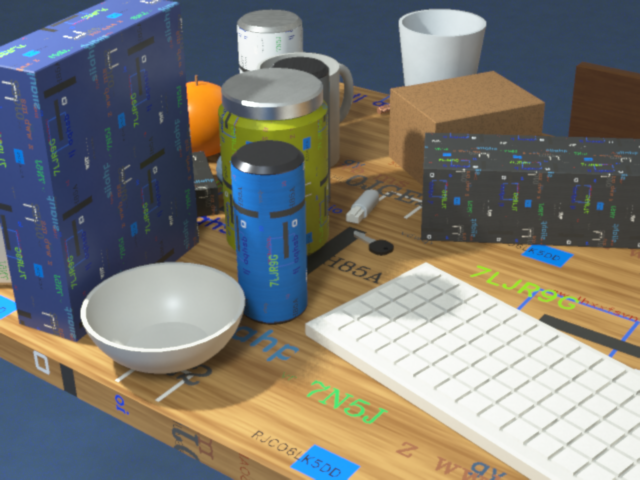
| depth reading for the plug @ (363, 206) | 0.935 m |
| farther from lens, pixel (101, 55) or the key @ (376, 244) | The key @ (376, 244) |
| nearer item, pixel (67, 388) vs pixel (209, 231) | Pixel (67, 388) |
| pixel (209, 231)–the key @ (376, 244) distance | 0.150 m |
